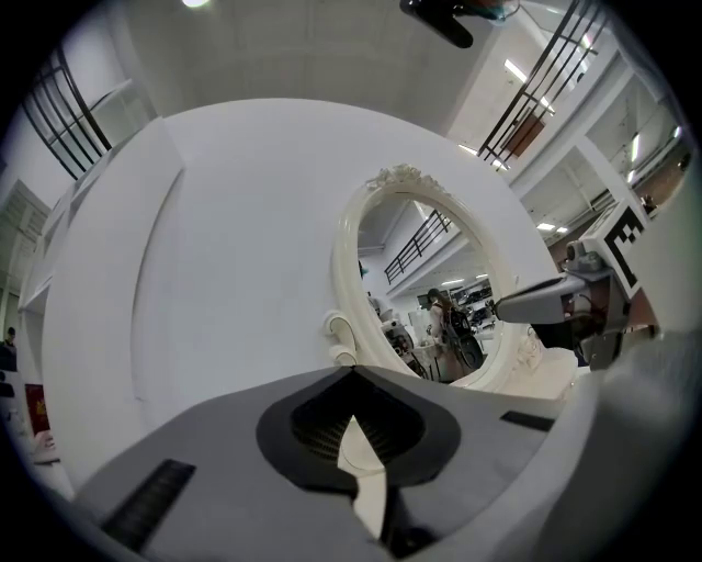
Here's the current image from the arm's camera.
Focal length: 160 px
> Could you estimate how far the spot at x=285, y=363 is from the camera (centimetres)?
The spot at x=285, y=363 sits about 29.2 centimetres away.
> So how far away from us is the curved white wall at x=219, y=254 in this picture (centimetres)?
Depth: 34.6 centimetres.
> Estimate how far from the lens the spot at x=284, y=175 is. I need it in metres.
It's roughly 0.472 metres from the lens.
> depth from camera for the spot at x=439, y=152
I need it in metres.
About 0.739 metres from the camera.
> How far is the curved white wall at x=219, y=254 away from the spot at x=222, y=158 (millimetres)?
My estimate is 500 millimetres.
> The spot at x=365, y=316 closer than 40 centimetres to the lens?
yes
